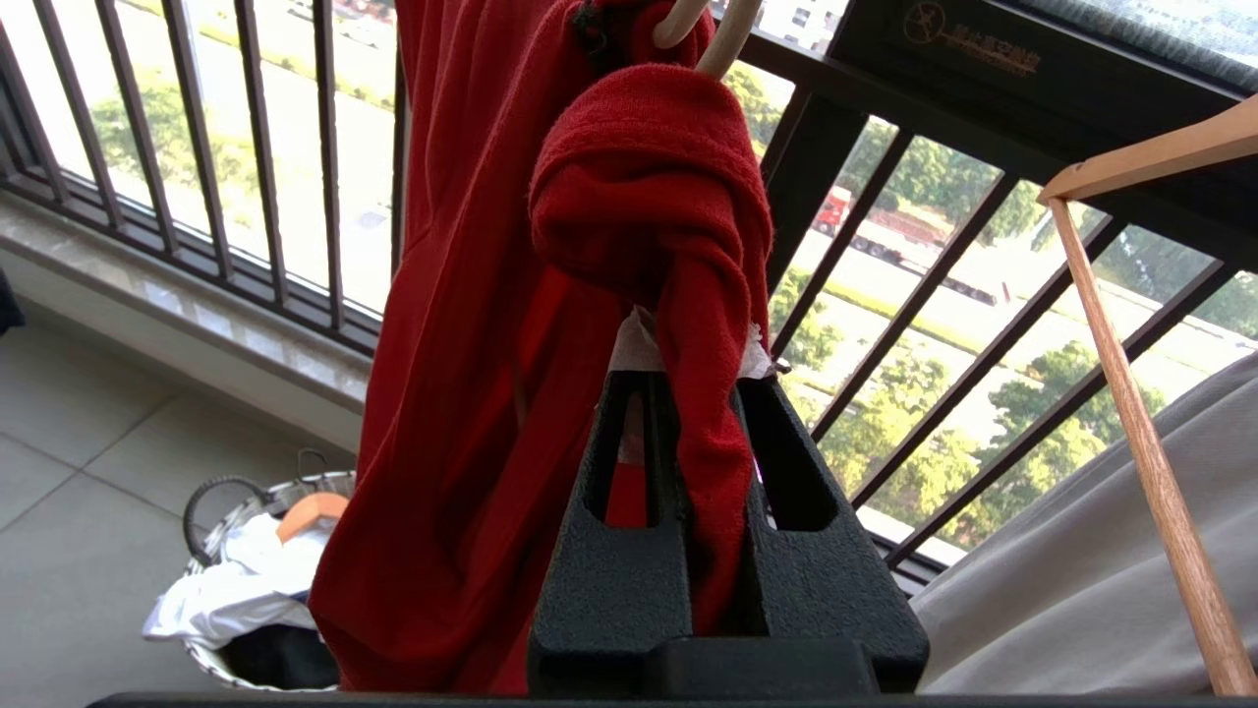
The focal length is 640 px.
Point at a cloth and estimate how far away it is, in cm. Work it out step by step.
Pixel: (238, 598)
Edges: (230, 640), (241, 525)
Size in pixels = √((241 − 230)² + (640 − 525)²) = 116 px
True size ≈ 15.9 cm
Distance from the camera = focal length × true size ÷ size in pixels = 640 × 15.9 ÷ 116 = 87.7 cm
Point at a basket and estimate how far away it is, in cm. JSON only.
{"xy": [272, 500], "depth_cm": 97.3}
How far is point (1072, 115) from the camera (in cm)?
64.6
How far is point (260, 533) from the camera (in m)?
0.93
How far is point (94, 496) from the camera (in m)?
1.20
